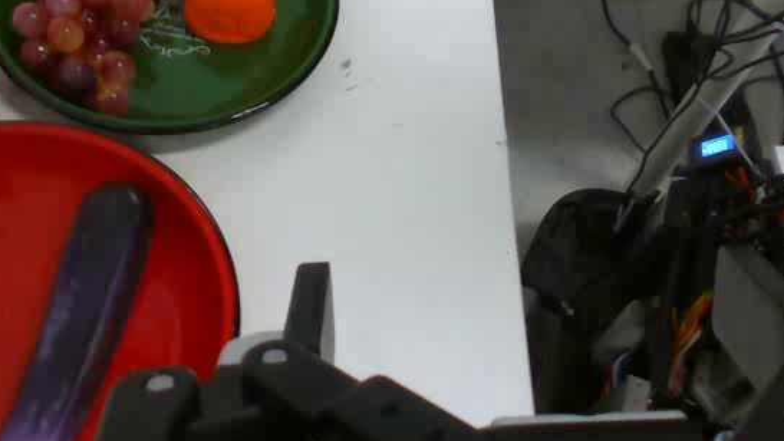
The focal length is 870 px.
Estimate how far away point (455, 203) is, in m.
0.540
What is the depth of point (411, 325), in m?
0.495
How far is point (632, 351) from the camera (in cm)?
86.3
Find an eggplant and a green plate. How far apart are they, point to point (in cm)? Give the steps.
Eggplant: at (98, 277), depth ≈ 44.5 cm
Green plate: at (197, 84), depth ≈ 55.8 cm
Offset in the image plane ≈ 11.5 cm
Depth offset = 55.8 − 44.5 = 11.3 cm
Straight-line distance = √(offset in the image plane² + depth offset²) = √(11.5² + 11.3²) = 16.1 cm
